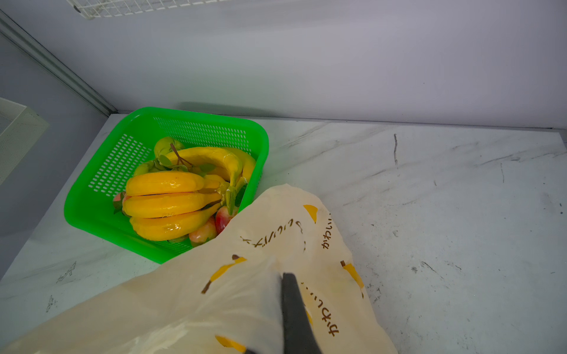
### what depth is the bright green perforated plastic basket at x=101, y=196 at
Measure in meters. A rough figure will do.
0.43

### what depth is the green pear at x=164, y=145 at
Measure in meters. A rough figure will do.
0.44

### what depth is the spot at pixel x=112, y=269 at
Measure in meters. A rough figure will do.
0.41

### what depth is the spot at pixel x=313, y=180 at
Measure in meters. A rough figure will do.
0.41

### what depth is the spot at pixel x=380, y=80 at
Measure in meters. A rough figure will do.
0.38

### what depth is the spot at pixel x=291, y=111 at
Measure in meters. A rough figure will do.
0.49

